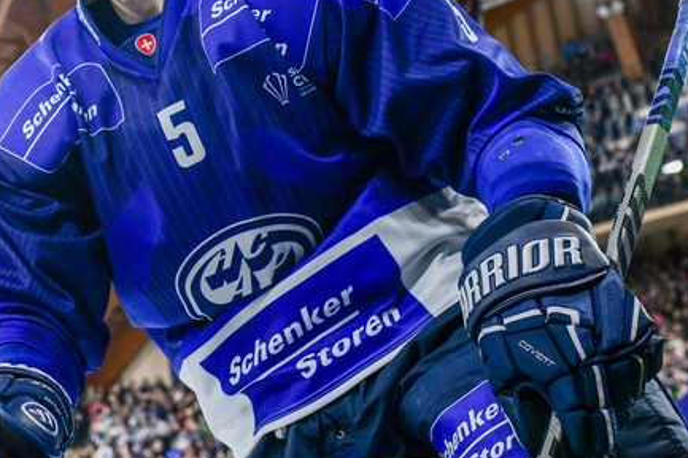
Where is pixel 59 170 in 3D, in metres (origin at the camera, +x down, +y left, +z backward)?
(-0.09, 0.45, -1.96)

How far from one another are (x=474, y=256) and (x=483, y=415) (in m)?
0.23

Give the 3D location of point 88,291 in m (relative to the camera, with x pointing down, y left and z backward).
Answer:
(0.10, 0.41, -2.02)

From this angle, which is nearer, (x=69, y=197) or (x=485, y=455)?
(x=485, y=455)

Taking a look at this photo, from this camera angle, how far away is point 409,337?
180 cm

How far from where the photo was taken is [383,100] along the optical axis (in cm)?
179

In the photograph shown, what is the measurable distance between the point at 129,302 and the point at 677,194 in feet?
56.0

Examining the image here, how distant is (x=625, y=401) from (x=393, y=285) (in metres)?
0.49

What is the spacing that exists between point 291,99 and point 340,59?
3.7 inches

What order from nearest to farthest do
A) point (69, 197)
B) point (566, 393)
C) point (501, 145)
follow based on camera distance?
point (566, 393), point (501, 145), point (69, 197)

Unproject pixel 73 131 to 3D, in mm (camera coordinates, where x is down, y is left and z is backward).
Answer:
(-154, 426, -1949)

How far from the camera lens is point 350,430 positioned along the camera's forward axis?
181cm

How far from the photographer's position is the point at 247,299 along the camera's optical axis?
189 centimetres

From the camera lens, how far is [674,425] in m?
1.55

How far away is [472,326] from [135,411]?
1783 cm

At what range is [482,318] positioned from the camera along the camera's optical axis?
1.46 metres

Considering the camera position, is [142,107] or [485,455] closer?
[485,455]

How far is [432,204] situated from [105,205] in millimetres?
511

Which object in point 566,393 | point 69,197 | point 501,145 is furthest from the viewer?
point 69,197

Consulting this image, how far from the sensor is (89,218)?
2033 millimetres

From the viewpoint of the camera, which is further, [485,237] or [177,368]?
[177,368]

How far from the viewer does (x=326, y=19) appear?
185 centimetres

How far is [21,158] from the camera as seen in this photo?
1.96m
